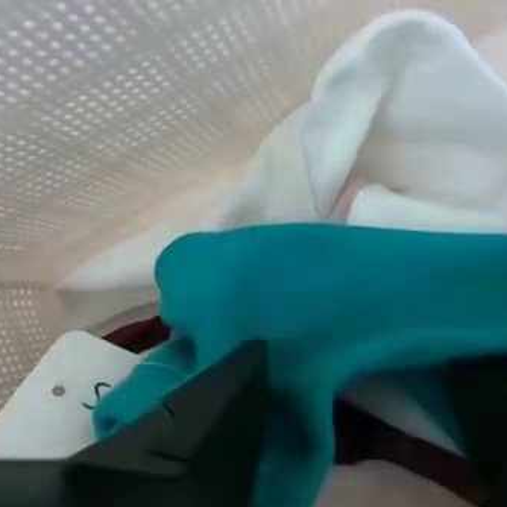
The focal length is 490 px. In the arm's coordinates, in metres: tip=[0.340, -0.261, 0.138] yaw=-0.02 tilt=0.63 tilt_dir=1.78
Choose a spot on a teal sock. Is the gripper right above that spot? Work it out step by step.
Teal sock: pixel (431, 310)
Where the gripper would land: (358, 363)
Error right in the image ≈ 0.015 m
Error up in the image ≈ 0.007 m
Image right, in the arm's axes = (cos(yaw), sin(yaw)) = (cos(-0.02), sin(-0.02)) = (1.000, -0.020)
Image up, in the arm's axes = (-sin(yaw), cos(yaw)) = (0.020, 1.000)
Move = error right × image right + error up × image up = 0.015 × (1.000, -0.020) + 0.007 × (0.020, 1.000) = (0.015, 0.007) m
Target = tip + move = (0.340, -0.261) + (0.015, 0.007) = (0.355, -0.254) m
Distance to move = √(0.015² + 0.007²) = 0.017 m
Lined up (within 0.02 m)? 0.017 < 0.02, so yes
